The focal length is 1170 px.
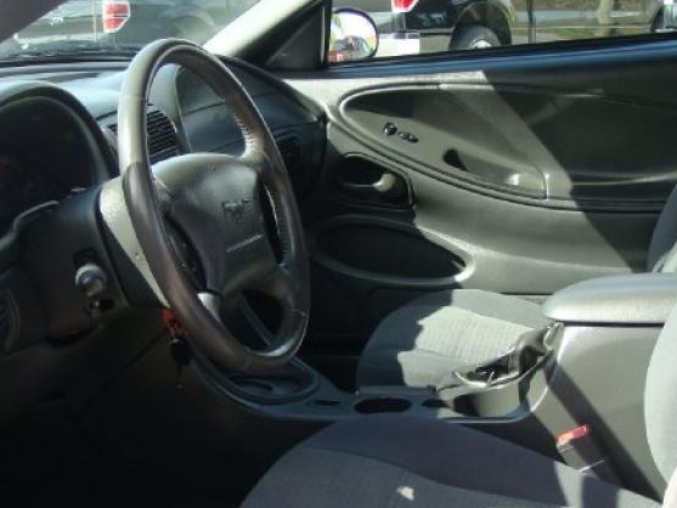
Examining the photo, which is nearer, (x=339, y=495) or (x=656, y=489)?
(x=339, y=495)

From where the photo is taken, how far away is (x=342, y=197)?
3.51 meters

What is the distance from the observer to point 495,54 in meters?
3.52

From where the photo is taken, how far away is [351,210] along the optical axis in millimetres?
3512

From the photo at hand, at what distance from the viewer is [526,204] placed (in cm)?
341

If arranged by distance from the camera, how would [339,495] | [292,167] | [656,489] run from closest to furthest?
1. [339,495]
2. [656,489]
3. [292,167]

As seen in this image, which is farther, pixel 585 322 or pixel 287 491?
pixel 585 322

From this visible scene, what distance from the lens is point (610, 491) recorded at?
1.93m

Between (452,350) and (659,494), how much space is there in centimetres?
75

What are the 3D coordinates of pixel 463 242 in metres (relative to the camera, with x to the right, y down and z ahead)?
(0.36, -0.03, 3.44)

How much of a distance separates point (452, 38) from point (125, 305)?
2044 millimetres

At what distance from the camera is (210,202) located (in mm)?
1959

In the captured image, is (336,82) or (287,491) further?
(336,82)

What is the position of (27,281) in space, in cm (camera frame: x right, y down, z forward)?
(-49, 4, 185)

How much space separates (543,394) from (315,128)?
1.40m

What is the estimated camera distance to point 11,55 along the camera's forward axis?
294cm

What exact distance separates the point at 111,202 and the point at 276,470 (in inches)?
19.8

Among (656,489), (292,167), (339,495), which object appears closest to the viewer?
(339,495)

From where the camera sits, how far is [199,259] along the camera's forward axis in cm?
191

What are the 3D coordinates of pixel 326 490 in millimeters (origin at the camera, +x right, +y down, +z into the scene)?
(-19, 366, 1794)

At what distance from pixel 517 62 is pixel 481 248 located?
1.78 feet

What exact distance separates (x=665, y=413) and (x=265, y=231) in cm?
77

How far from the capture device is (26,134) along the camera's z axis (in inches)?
80.4
